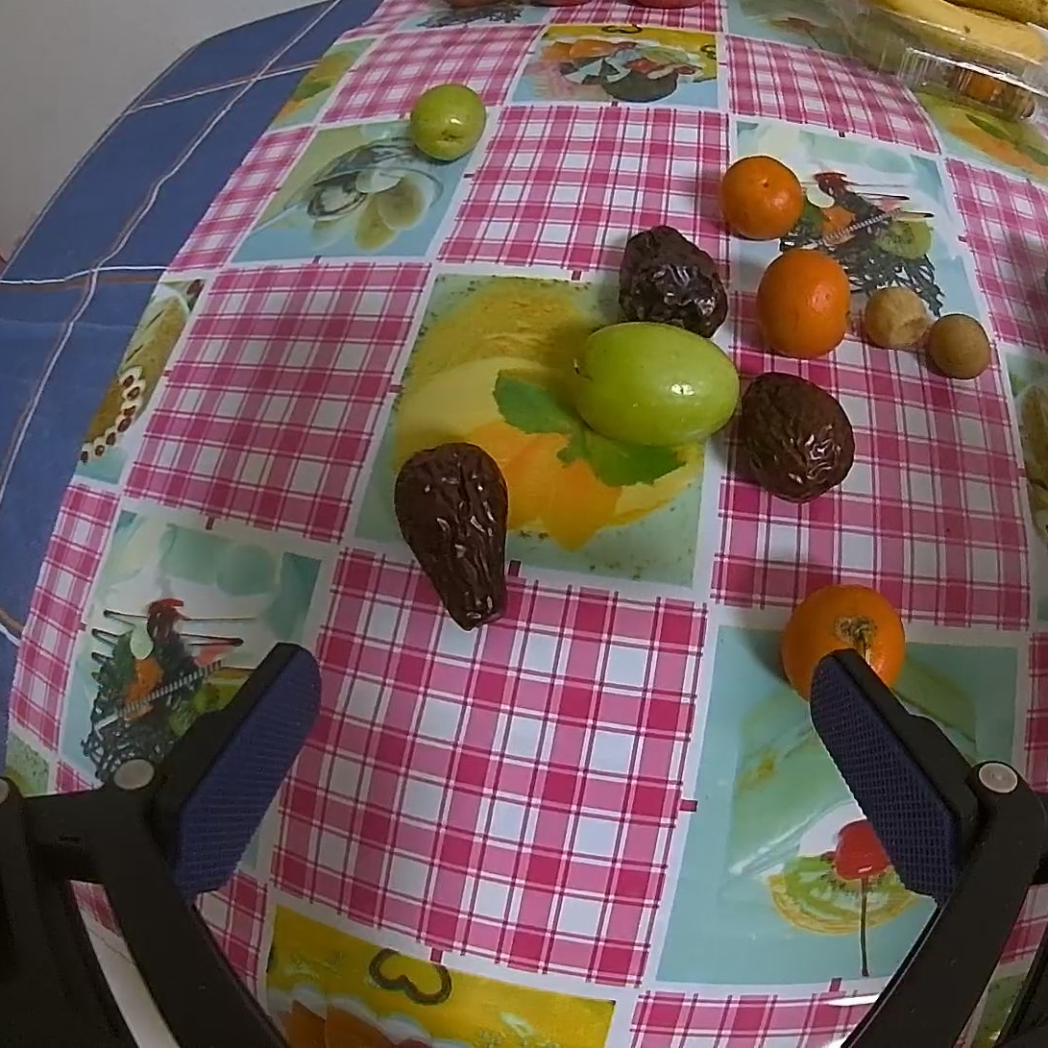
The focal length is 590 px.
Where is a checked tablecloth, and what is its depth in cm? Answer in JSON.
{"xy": [493, 760], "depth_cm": 16.2}
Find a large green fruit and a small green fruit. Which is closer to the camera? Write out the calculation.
Large green fruit: pixel (656, 383), depth ≈ 17.2 cm
Small green fruit: pixel (446, 120), depth ≈ 24.4 cm
Depths: 17.2 < 24.4
Closer to the camera: large green fruit
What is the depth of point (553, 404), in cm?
20.9
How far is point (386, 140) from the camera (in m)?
0.287
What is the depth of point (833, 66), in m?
0.291
